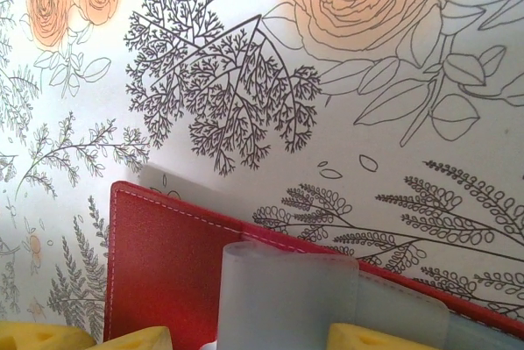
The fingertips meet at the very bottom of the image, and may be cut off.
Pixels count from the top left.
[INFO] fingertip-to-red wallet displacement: 2.8cm left / 1.2cm up / 3.4cm forward.
